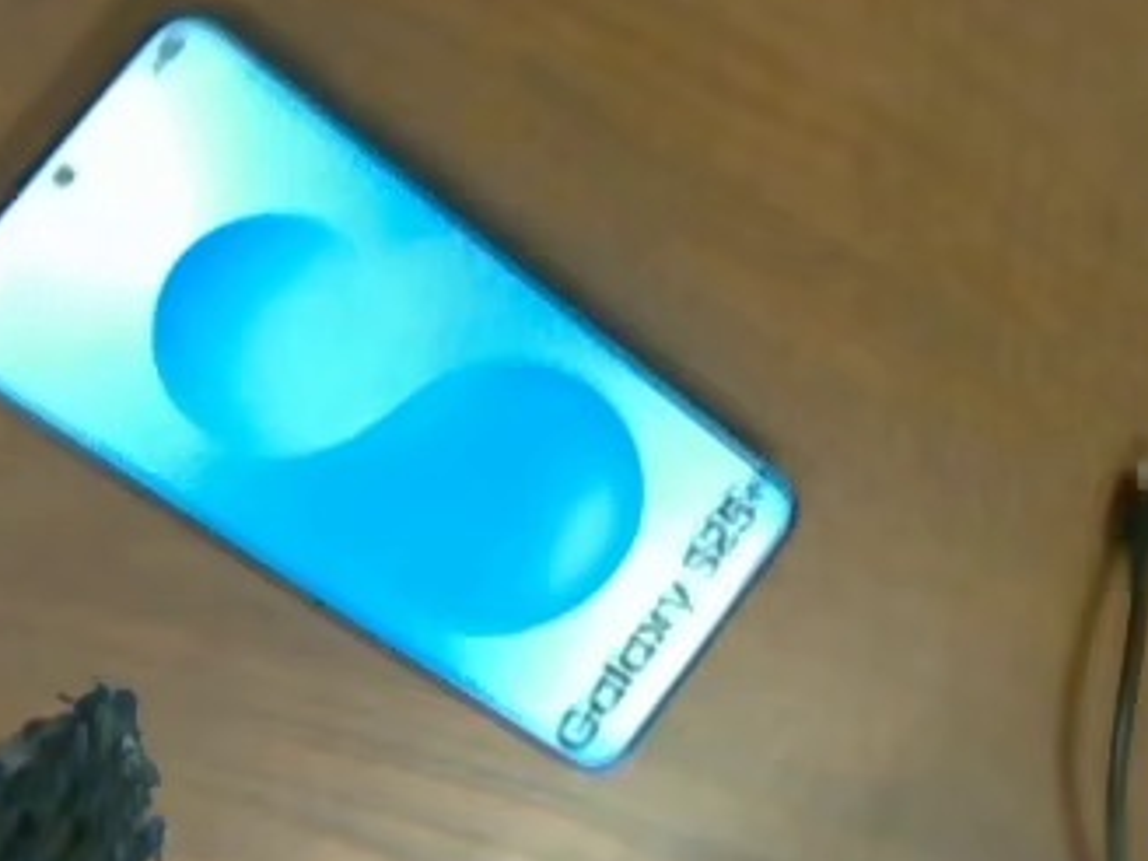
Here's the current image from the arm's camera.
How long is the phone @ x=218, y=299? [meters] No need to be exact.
0.16 metres

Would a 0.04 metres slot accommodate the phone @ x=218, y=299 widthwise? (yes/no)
No

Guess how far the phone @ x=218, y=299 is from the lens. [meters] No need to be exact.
0.21 metres

